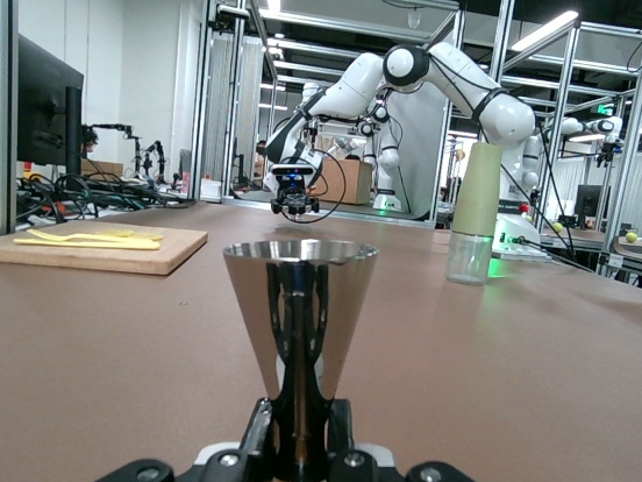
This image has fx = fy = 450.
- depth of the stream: No stream in this image.
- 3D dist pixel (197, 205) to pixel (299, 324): 166 centimeters.
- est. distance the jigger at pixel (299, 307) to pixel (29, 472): 16 centimeters.
